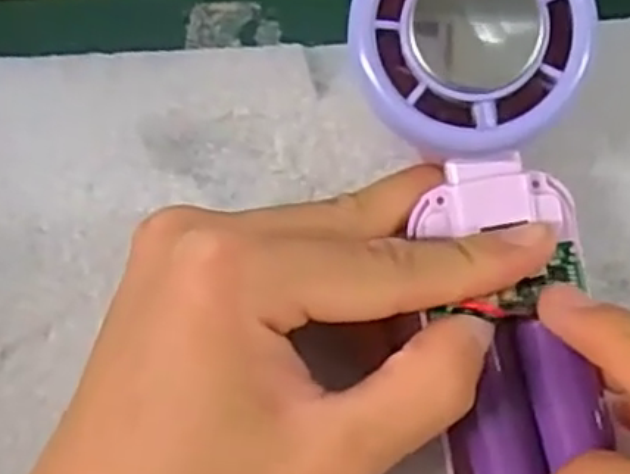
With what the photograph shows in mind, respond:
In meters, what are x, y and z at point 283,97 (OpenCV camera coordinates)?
(-0.009, -0.041, 0.265)

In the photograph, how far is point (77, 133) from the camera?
275 millimetres

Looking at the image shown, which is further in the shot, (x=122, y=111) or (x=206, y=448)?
(x=122, y=111)

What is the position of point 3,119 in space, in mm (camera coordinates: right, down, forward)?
(-94, -35, 280)

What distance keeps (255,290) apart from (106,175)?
0.101m

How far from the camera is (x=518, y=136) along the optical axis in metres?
0.204

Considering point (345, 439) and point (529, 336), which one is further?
point (529, 336)

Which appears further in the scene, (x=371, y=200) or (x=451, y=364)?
(x=371, y=200)

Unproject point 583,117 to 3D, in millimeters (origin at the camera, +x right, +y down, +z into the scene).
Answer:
(75, -34, 249)

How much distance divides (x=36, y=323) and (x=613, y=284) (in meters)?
0.168

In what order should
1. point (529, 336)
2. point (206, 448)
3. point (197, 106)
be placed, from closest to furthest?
point (206, 448), point (529, 336), point (197, 106)

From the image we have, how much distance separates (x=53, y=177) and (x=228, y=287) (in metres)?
0.110

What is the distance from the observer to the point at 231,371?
0.192m

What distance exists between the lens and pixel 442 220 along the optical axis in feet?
0.734

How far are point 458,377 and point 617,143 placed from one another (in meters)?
0.091

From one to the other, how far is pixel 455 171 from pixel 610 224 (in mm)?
54

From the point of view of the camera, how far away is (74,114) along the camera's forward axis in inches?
10.82

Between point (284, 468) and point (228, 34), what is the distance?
0.145 meters

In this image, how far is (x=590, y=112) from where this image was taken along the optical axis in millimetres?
249

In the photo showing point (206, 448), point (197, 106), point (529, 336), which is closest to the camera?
point (206, 448)

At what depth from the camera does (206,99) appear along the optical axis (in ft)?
0.883

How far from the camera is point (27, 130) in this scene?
0.278 meters

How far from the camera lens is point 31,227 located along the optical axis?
27.6 cm
